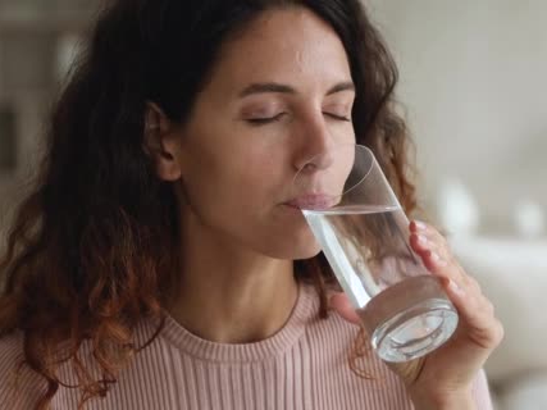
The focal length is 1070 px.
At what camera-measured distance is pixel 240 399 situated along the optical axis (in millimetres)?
1345

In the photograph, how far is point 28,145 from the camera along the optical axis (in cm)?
552

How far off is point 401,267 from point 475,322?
160 millimetres

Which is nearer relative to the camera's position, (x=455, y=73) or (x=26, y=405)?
(x=26, y=405)

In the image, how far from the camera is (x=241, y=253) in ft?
4.30

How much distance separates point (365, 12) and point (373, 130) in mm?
158

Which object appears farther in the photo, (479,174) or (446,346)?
(479,174)

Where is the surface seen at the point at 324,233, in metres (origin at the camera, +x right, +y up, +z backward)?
(0.05, -0.03, -1.02)

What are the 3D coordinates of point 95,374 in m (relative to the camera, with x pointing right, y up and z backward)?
(-0.22, -0.21, -1.31)

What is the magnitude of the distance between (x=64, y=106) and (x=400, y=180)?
1.51ft

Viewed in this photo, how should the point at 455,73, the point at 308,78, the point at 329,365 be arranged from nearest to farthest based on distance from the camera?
the point at 308,78
the point at 329,365
the point at 455,73

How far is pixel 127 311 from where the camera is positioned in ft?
4.40

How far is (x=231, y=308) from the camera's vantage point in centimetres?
135

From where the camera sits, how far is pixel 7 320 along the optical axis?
133 centimetres

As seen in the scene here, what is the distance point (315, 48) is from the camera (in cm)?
119

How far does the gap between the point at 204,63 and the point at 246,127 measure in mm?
96

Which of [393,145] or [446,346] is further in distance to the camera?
[393,145]

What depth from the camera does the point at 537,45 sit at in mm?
4932

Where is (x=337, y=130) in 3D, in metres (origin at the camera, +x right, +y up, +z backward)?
(0.07, 0.08, -1.18)

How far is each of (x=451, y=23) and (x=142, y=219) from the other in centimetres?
385

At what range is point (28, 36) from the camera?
564cm

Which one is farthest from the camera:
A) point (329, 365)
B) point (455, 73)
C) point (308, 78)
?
point (455, 73)

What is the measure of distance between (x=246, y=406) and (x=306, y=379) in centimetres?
8
